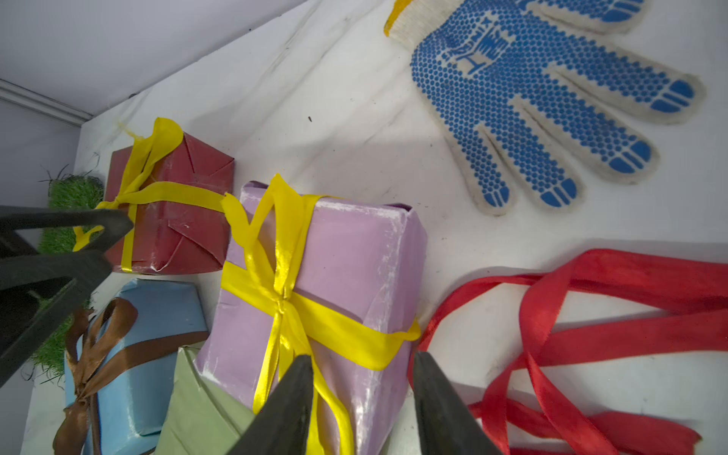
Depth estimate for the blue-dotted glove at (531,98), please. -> The distance from the camera to the blue-dotted glove at (531,98) is 18.2 cm.
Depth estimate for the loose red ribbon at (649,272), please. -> The distance from the camera to the loose red ribbon at (649,272) is 14.0 cm.
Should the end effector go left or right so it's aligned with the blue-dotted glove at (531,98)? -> To reach the blue-dotted glove at (531,98), the hand has to go right.
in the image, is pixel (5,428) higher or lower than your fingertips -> In the image, pixel (5,428) appears lower than the fingertips.
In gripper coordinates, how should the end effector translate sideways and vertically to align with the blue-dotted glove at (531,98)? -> Aligning the claw with the blue-dotted glove at (531,98) in the gripper's frame takes 12.1 cm right and 8.0 cm up.
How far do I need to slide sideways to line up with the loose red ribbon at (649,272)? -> The side-to-side move that centers the gripper on the loose red ribbon at (649,272) is 15.9 cm right.
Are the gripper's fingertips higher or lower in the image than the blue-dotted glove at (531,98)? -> The gripper's fingertips are lower in the image.
